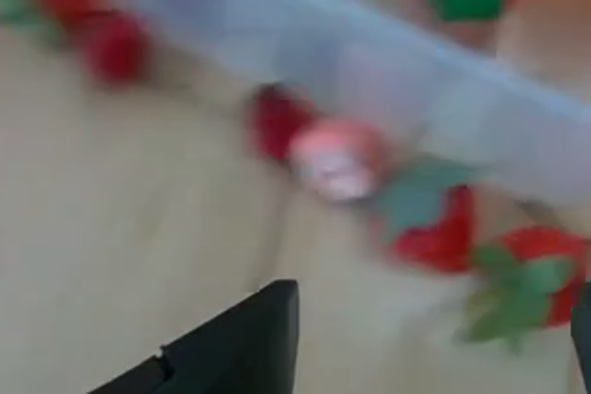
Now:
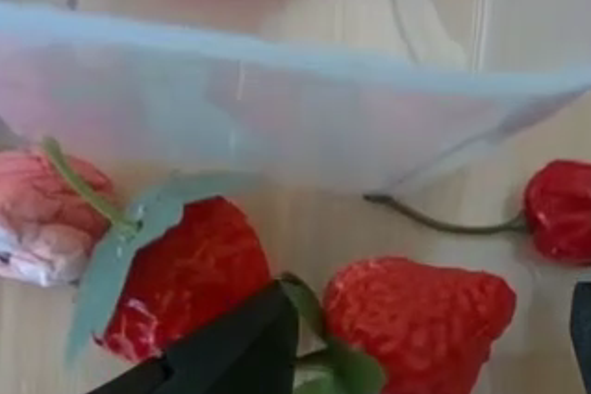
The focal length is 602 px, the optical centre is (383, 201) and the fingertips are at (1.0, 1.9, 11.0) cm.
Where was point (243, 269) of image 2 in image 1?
[469, 225]
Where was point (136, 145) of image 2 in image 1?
[413, 129]
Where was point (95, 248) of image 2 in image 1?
[390, 185]
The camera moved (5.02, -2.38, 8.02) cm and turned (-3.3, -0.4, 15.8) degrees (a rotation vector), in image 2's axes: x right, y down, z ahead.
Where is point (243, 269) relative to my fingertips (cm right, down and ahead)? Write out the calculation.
In image 1: (469, 225)
Lens distortion: small
Without the rotation = (469, 225) rotated by (3.3, 0.4, -15.8) degrees = (472, 166)
Parallax in x = 472 - 243 = 229 px
Pixels from centre = 472 - 383 = 89 px
Depth = (focal length * move right - pixels from centre * move ahead) / parallax = (602 * 5.02 - 89 * 8.02) / 229 = (3022.04 - 713.78) / 229 = 2308.26 / 229 = 10.1 cm
Right of the camera = (x - centre x) * depth / focal length = (243 - 383) * 10.1 / 602 = -2.3 cm
Down from the camera = (y - centre y) * depth / focal length = (269 - 201) * 10.1 / 602 = 1.1 cm
From the fingertips = (right, down, depth) - fingertips = (-2.3, 1.1, 10.1) - (1.0, 1.9, 11.0) = (-3.3, -0.8, -0.9) cm
Between the fingers? maybe
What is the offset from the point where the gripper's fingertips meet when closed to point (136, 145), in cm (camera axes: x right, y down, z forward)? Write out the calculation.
In image 1: (413, 129)
Lens distortion: small
Without the rotation = (413, 129) rotated by (3.3, 0.4, -15.8) degrees = (392, 88)
Parallax in x = 392 - 136 = 256 px
Pixels from centre = 392 - 383 = 9 px
Depth = (focal length * move right - pixels from centre * move ahead) / parallax = (602 * 5.02 - 9 * 8.02) / 256 = (3022.04 - 72.18) / 256 = 2949.86 / 256 = 11.5 cm
Right of the camera = (x - centre x) * depth / focal length = (136 - 383) * 11.5 / 602 = -4.7 cm
Down from the camera = (y - centre y) * depth / focal length = (145 - 201) * 11.5 / 602 = -1.1 cm
From the fingertips = (right, down, depth) - fingertips = (-4.7, -1.1, 11.5) - (1.0, 1.9, 11.0) = (-5.7, -3.0, 0.5) cm
Between the fingers? no
